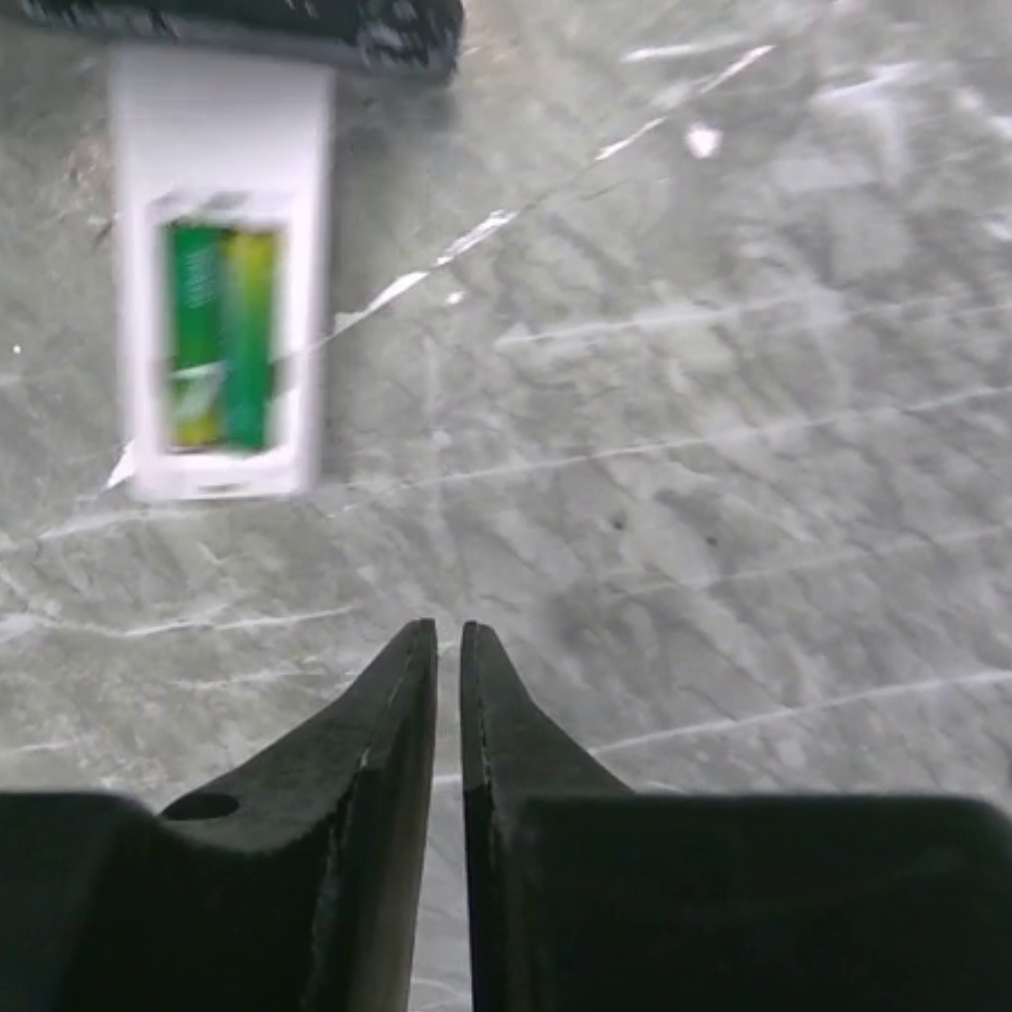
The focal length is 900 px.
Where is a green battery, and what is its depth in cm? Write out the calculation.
Position in the image: (222, 265)
Endpoints: (222, 226), (222, 447)
Apparent span = 447 - 226 = 221 px
Actual span ~ 4.8 cm
Distance from the camera = focal length * actual span / apparent span = 900 * 4.8 / 221 = 19.5 cm
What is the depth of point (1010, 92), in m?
0.186
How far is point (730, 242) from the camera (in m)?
0.194
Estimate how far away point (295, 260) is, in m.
0.190
